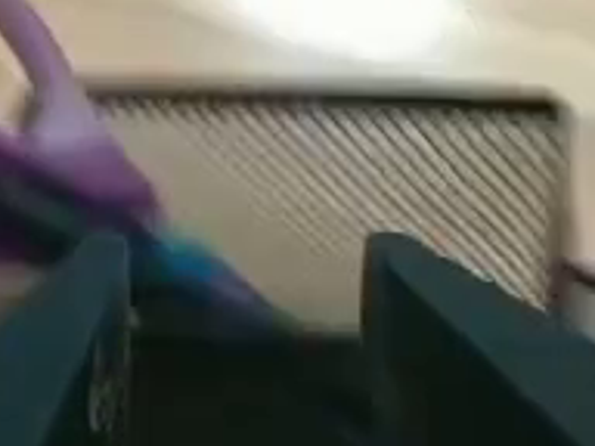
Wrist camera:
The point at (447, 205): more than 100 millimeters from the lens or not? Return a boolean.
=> True
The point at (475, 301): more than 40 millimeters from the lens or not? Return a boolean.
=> True
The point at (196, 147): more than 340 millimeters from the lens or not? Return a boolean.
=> False
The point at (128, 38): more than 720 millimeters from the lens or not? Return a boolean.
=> False
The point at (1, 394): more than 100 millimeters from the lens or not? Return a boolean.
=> False
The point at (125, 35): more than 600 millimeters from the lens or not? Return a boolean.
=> False
